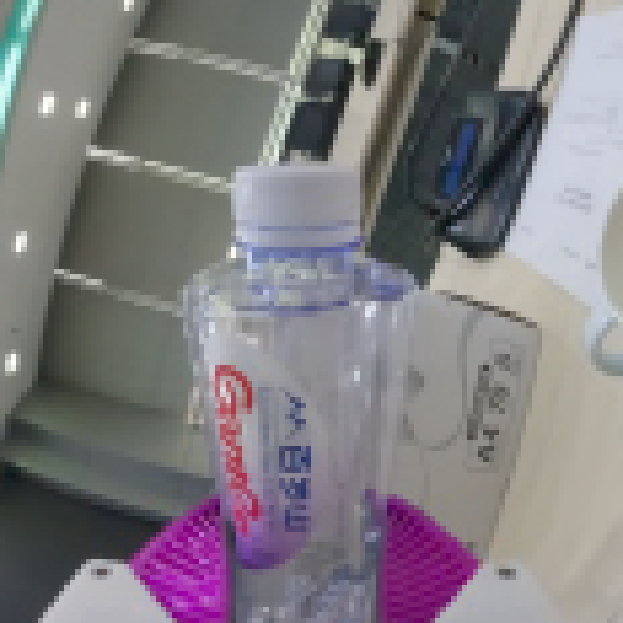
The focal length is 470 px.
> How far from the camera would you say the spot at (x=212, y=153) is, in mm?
4823 mm
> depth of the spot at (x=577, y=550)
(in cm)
25.2 cm
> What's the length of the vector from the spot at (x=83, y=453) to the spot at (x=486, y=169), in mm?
4613 mm
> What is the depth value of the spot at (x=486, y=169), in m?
0.482 m
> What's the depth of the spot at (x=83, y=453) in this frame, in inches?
160.5 in
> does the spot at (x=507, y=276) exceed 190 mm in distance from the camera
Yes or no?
Yes
